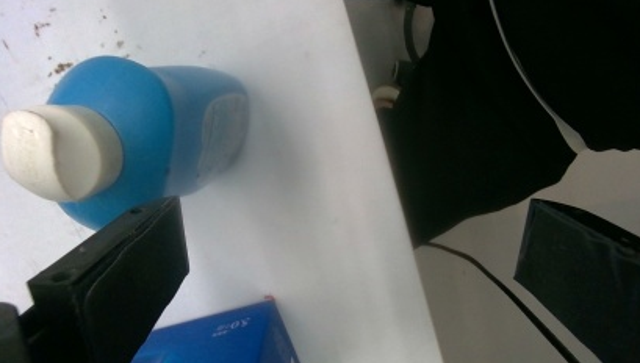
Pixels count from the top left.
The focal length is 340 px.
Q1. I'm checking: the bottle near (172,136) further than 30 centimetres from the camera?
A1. no

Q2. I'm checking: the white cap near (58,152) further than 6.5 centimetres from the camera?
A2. yes

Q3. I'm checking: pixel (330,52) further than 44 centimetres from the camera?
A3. no

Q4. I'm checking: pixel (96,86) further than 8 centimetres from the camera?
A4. yes

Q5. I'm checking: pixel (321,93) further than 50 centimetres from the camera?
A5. no

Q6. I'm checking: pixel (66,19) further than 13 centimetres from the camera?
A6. yes

